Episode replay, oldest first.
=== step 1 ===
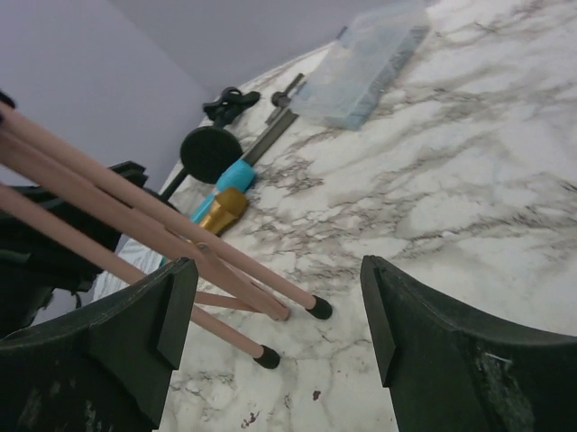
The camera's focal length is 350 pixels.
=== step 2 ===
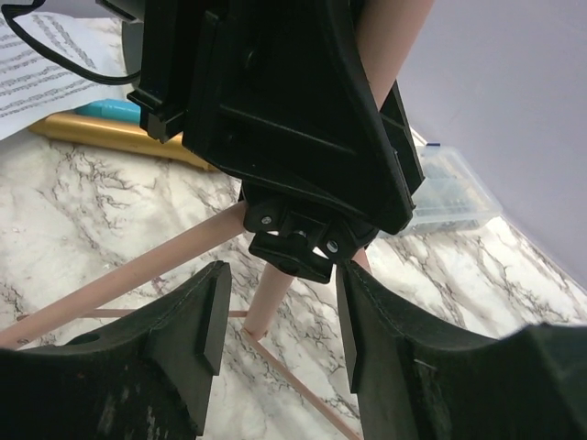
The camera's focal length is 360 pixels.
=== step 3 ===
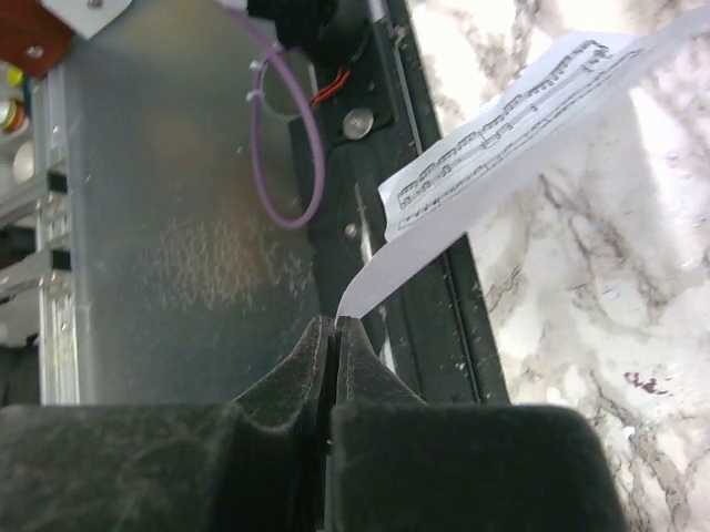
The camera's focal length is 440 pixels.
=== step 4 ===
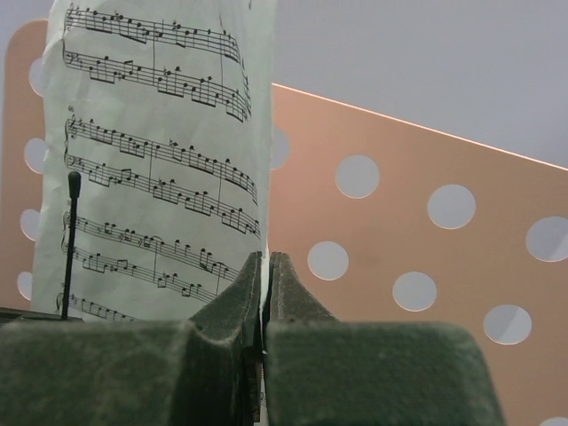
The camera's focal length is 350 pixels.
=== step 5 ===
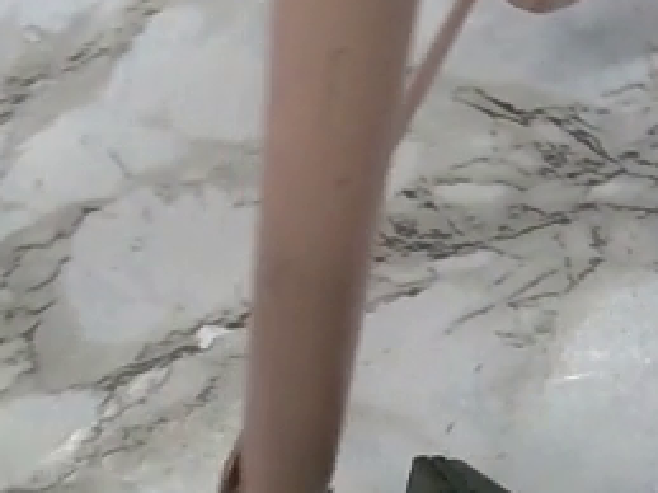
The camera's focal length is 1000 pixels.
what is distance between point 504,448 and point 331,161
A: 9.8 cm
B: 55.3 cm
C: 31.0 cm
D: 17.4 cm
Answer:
D: 17.4 cm
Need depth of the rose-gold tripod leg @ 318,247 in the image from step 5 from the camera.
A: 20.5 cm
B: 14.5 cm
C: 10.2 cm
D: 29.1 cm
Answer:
C: 10.2 cm
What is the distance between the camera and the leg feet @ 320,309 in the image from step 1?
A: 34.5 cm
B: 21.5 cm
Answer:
A: 34.5 cm
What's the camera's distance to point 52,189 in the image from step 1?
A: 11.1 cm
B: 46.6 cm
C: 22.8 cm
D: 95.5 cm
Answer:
C: 22.8 cm
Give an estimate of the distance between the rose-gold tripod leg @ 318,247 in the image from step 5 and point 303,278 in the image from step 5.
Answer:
0.5 cm
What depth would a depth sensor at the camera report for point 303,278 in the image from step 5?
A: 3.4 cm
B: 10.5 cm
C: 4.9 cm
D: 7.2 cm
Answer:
B: 10.5 cm
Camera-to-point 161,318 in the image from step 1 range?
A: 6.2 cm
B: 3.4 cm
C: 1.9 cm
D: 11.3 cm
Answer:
D: 11.3 cm
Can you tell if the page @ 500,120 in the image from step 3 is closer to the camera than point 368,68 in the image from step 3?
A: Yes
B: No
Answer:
A: Yes
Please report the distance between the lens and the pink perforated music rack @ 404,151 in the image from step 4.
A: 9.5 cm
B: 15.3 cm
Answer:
B: 15.3 cm
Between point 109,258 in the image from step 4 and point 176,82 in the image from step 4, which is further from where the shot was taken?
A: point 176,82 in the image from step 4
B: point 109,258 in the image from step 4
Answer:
B: point 109,258 in the image from step 4
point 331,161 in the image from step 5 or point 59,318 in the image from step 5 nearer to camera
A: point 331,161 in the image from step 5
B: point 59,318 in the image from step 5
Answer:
A: point 331,161 in the image from step 5
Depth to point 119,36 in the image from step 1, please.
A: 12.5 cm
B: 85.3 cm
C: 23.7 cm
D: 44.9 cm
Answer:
B: 85.3 cm
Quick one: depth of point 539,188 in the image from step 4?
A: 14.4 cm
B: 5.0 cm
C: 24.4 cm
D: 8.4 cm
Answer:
A: 14.4 cm
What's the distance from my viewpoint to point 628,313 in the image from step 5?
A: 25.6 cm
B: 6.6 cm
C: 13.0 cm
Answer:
A: 25.6 cm
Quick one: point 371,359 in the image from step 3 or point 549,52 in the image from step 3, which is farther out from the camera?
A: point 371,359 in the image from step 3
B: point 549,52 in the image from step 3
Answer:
B: point 549,52 in the image from step 3
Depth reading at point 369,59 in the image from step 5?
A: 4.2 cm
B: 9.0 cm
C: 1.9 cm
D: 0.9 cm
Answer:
B: 9.0 cm
